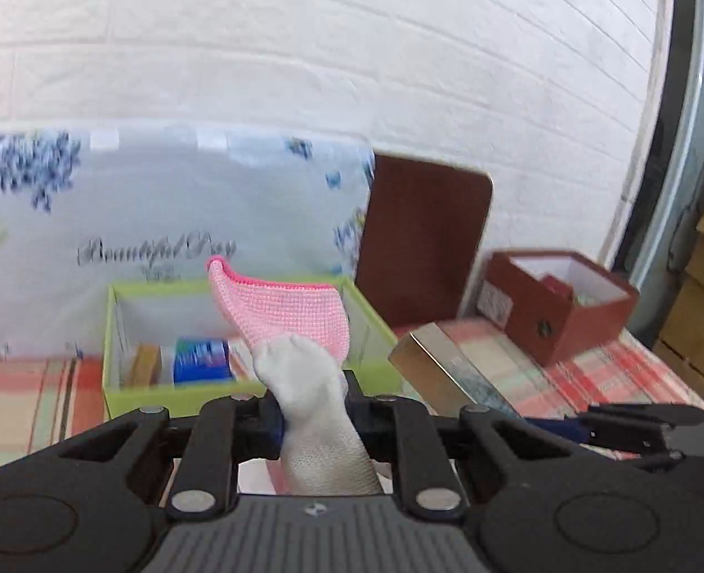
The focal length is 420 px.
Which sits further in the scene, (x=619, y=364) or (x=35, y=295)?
(x=619, y=364)

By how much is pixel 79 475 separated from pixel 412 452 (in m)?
0.064

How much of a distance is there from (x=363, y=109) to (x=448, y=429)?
0.430 m

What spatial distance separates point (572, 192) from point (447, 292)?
1.142 ft

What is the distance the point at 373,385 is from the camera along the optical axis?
1.262ft

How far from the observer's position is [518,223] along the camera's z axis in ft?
2.211

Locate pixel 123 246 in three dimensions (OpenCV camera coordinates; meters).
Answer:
(-0.233, -0.041, 0.378)

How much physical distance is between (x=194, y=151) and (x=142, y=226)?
0.302 ft

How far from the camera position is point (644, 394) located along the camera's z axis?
1.858 feet

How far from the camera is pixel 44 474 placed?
2.11 inches

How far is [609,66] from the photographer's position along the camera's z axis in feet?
1.984

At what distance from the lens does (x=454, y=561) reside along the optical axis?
0.156 ft

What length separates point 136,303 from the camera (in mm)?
407

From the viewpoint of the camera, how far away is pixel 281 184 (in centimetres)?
42.8

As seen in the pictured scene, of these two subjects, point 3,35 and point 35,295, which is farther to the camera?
point 35,295

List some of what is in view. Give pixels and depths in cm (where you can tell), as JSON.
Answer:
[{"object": "white-and-pink knitted glove", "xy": [298, 342]}, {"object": "brown box", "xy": [561, 314], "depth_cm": 54.1}]

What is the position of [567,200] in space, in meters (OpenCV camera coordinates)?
(0.420, -0.161, 0.713)

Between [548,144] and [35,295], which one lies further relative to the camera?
[548,144]
